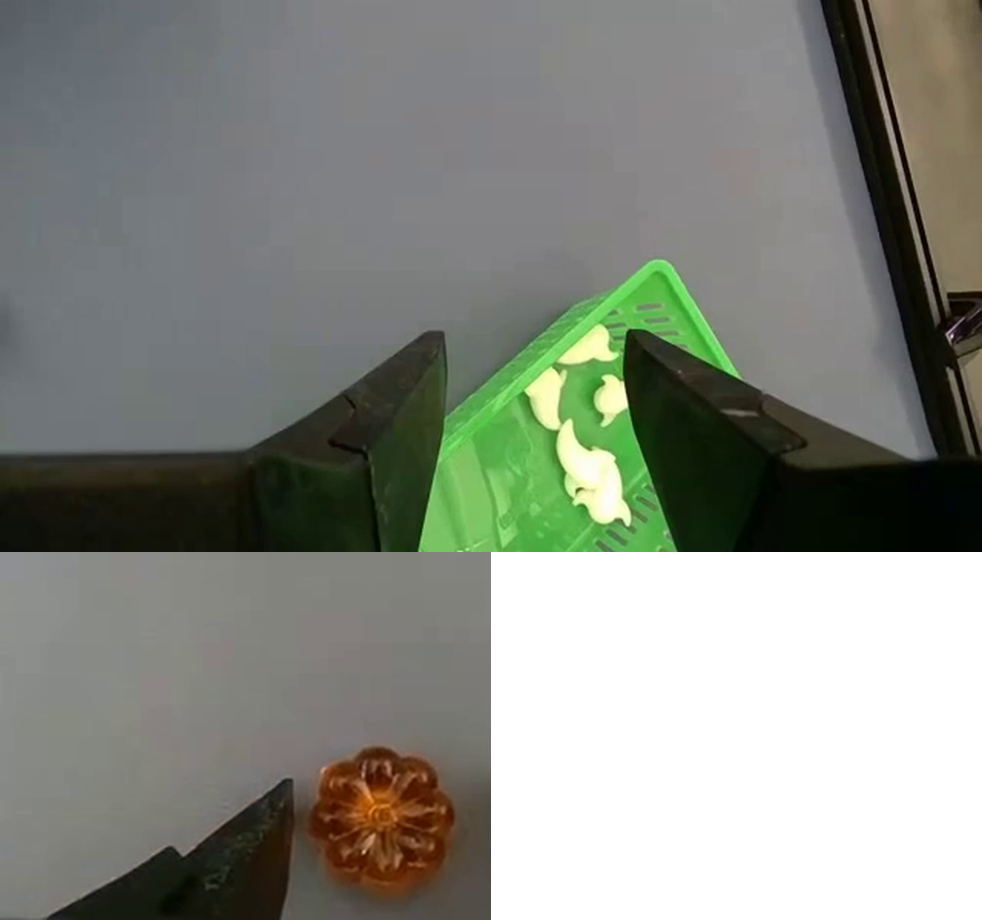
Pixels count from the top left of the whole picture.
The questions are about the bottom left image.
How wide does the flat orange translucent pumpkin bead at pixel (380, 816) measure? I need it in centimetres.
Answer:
I'd estimate 2.3 centimetres.
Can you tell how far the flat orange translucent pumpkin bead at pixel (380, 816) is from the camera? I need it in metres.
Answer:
Roughly 0.106 metres from the viewpoint.
